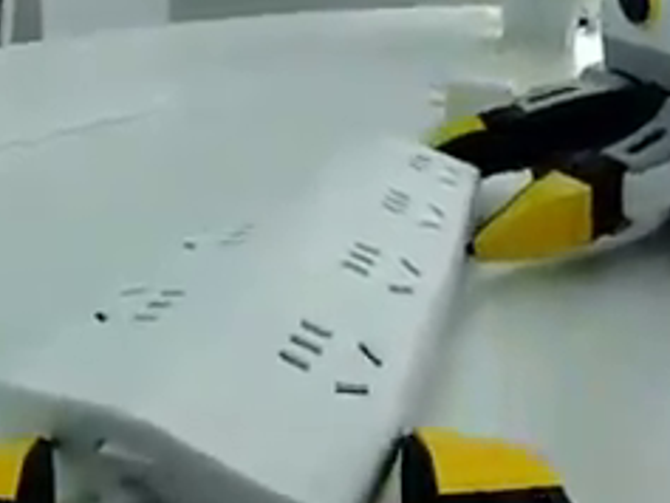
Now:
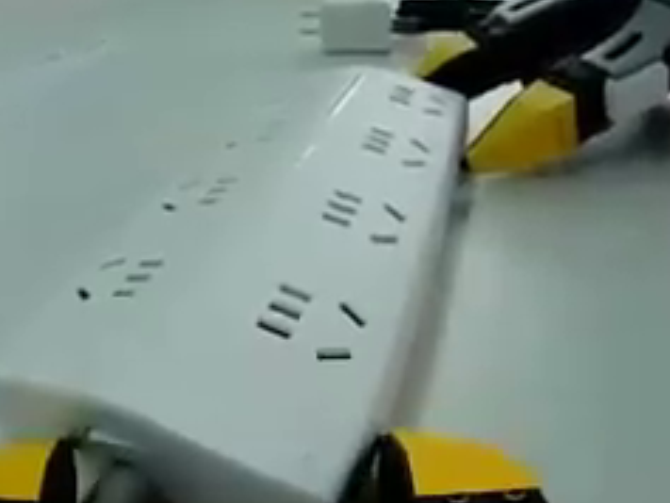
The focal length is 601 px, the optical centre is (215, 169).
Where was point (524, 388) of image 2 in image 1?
[424, 424]
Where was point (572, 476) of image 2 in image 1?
out of view
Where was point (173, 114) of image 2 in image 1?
[281, 149]
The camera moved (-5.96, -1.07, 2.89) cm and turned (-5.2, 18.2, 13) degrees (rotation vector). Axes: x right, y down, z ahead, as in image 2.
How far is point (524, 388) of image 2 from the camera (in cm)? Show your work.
Same point in image 1: (424, 424)
Lens distortion: too large to triangulate
Depth by eye ~ 13.3 cm
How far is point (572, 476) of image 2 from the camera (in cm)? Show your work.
Same point in image 1: out of view, so can't triangulate
Depth by eye ~ 10.6 cm
